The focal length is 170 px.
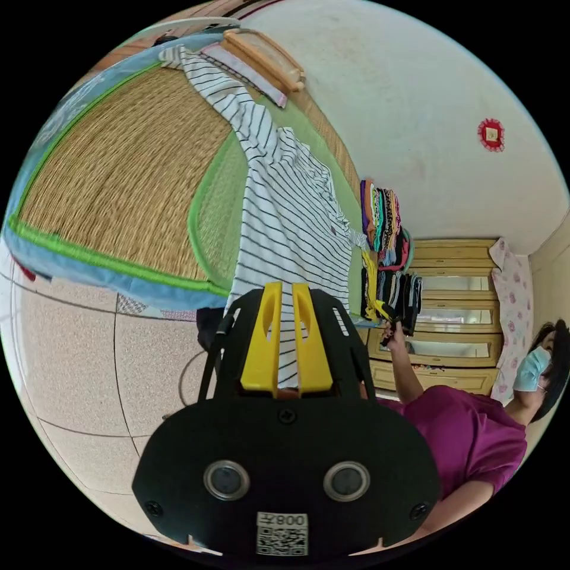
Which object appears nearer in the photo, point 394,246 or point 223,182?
point 223,182

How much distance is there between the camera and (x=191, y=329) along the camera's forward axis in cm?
100.1

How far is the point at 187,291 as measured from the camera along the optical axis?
11.58 inches

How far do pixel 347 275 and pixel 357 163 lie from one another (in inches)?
51.79

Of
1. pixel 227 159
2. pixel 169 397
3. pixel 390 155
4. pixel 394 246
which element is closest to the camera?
pixel 227 159

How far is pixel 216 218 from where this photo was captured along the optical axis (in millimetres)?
333

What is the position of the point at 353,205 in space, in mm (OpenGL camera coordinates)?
(581, 735, -1274)

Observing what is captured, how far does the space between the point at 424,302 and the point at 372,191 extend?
203.0 centimetres

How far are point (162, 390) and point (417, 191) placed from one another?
3111mm

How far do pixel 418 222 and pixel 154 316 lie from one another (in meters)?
3.35

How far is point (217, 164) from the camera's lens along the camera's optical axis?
31.8 centimetres

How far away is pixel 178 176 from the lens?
252mm

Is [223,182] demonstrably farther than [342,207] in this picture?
No

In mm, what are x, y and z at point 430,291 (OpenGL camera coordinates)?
(2425, -20, -2188)

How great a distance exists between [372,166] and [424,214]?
3.988 ft

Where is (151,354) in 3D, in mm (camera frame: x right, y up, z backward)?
(-835, -395, -781)

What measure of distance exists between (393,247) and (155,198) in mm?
2008

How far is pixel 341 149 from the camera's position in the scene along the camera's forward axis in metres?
1.10

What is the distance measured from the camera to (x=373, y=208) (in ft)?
4.68

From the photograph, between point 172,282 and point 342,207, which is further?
point 342,207

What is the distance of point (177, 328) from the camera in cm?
92.5

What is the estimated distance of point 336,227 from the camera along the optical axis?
859mm

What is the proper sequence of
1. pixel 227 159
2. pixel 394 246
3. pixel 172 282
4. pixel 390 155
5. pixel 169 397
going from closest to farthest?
pixel 172 282, pixel 227 159, pixel 169 397, pixel 390 155, pixel 394 246
